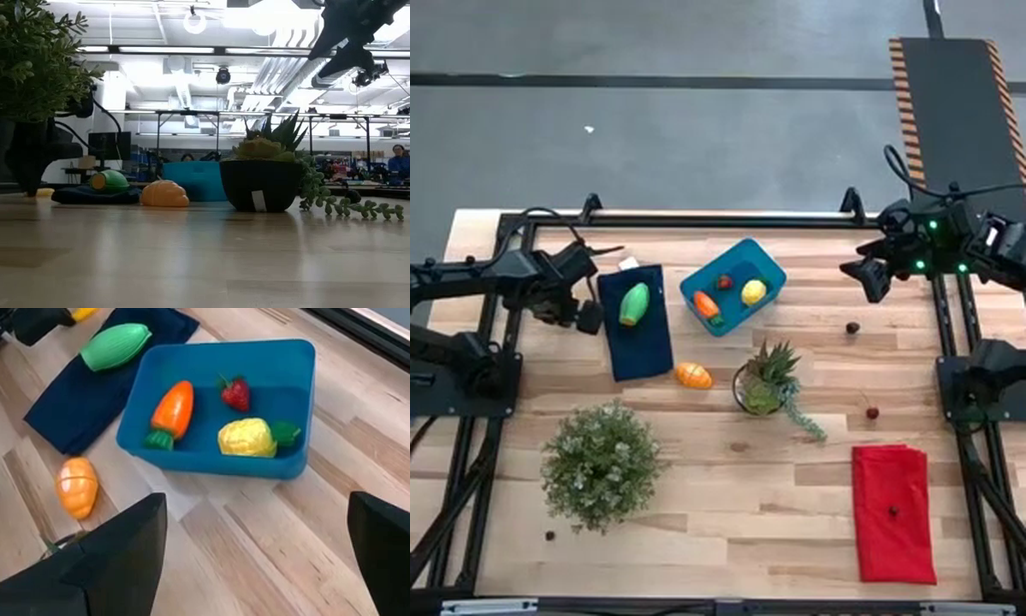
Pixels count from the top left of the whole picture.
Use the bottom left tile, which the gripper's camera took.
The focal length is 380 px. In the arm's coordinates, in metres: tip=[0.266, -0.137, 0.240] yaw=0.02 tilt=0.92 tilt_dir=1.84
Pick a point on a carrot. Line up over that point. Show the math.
Carrot: at (174, 413)
Where the gripper would land: (330, 608)
Offset right in the image ≈ -0.135 m
Offset up in the image ≈ 0.192 m
Image right, in the arm's axes = (cos(yaw), sin(yaw)) = (cos(0.02), sin(0.02)) = (1.000, 0.020)
Image up, in the arm's axes = (-sin(yaw), cos(yaw)) = (-0.020, 1.000)
Move = offset right × image right + offset up × image up = -0.135 × (1.000, 0.020) + 0.192 × (-0.020, 1.000) = (-0.139, 0.189) m
Target = tip + move = (0.266, -0.137) + (-0.139, 0.189) = (0.127, 0.052) m
Distance to move = √((-0.139)² + 0.189²) = 0.235 m
Lined up before moving (within 0.02 m)? 0.235 ≥ 0.02, so no
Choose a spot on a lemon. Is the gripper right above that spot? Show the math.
Lemon: at (246, 438)
Where the gripper would land: (330, 608)
Offset right in the image ≈ -0.053 m
Offset up in the image ≈ 0.140 m
Image right, in the arm's axes = (cos(yaw), sin(yaw)) = (cos(0.02), sin(0.02)) = (1.000, 0.020)
Image up, in the arm's axes = (-sin(yaw), cos(yaw)) = (-0.020, 1.000)
Move = offset right × image right + offset up × image up = -0.053 × (1.000, 0.020) + 0.140 × (-0.020, 1.000) = (-0.056, 0.139) m
Target = tip + move = (0.266, -0.137) + (-0.056, 0.139) = (0.210, 0.002) m
Distance to move = √((-0.056)² + 0.139²) = 0.150 m
Lined up (within 0.02 m)? 0.150 ≥ 0.02, so no
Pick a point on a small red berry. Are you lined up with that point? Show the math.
Small red berry: at (236, 394)
Where the gripper would land: (330, 608)
Offset right in the image ≈ -0.068 m
Offset up in the image ≈ 0.207 m
Image right, in the arm's axes = (cos(yaw), sin(yaw)) = (cos(0.02), sin(0.02)) = (1.000, 0.020)
Image up, in the arm's axes = (-sin(yaw), cos(yaw)) = (-0.020, 1.000)
Move = offset right × image right + offset up × image up = -0.068 × (1.000, 0.020) + 0.207 × (-0.020, 1.000) = (-0.072, 0.206) m
Target = tip + move = (0.266, -0.137) + (-0.072, 0.206) = (0.194, 0.069) m
Distance to move = √((-0.072)² + 0.206²) = 0.218 m
Lined up (within 0.02 m)? 0.218 ≥ 0.02, so no
